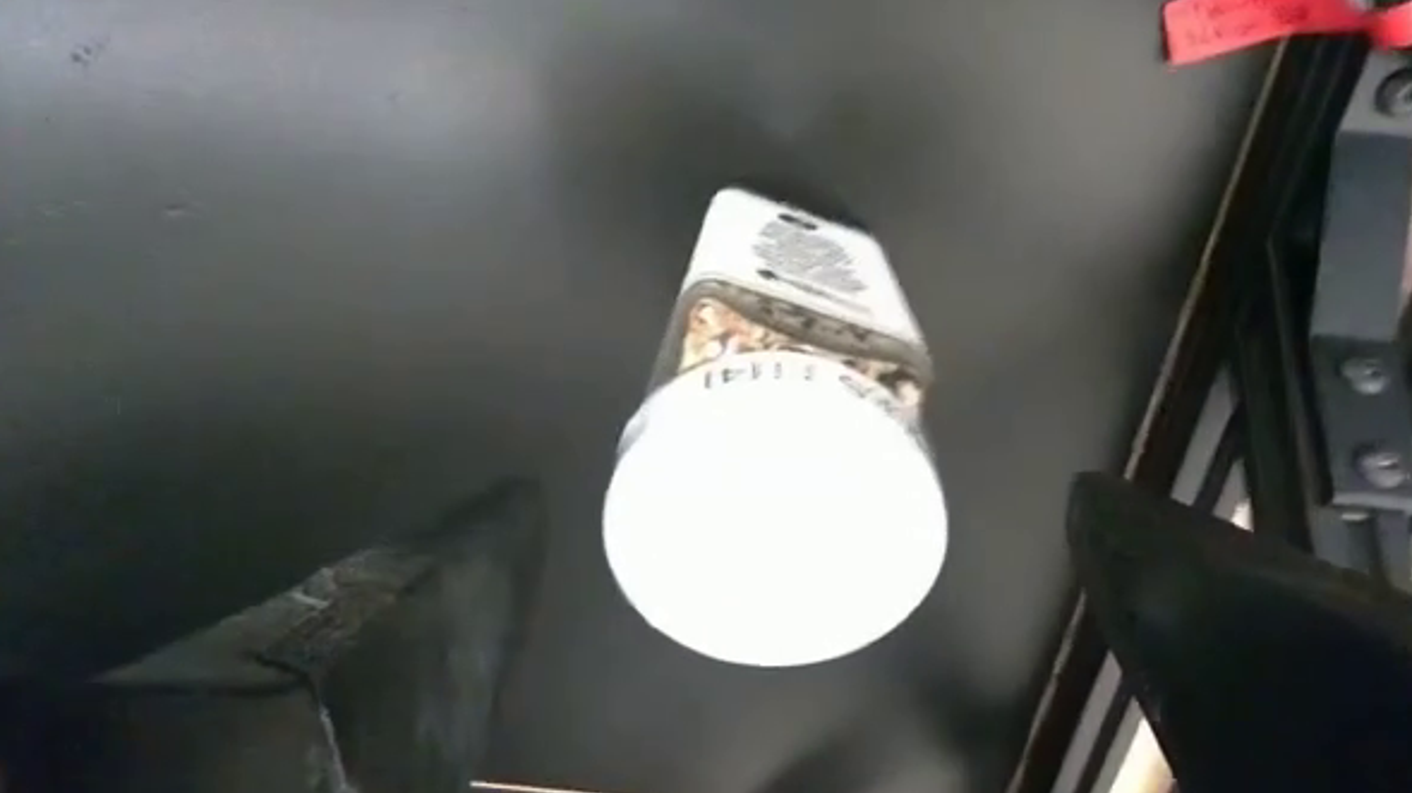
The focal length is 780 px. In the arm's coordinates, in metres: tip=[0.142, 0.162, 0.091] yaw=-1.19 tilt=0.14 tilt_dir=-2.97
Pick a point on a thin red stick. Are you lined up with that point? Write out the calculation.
Thin red stick: pixel (1269, 13)
Going straight down, the gripper lands at: (824, 511)
Gap right in the image ≈ 0.095 m
Gap up in the image ≈ 0.060 m
Image right, in the arm's axes = (cos(yaw), sin(yaw)) = (cos(-1.19), sin(-1.19)) = (0.372, -0.928)
Image up, in the arm's axes = (-sin(yaw), cos(yaw)) = (0.928, 0.372)
Move = gap right × image right + gap up × image up = 0.095 × (0.372, -0.928) + 0.060 × (0.928, 0.372) = (0.091, -0.066) m
Target = tip + move = (0.142, 0.162) + (0.091, -0.066) = (0.233, 0.096) m
Distance to move = √(0.091² + (-0.066)²) = 0.112 m
Lined up (within 0.02 m)? 0.112 ≥ 0.02, so no
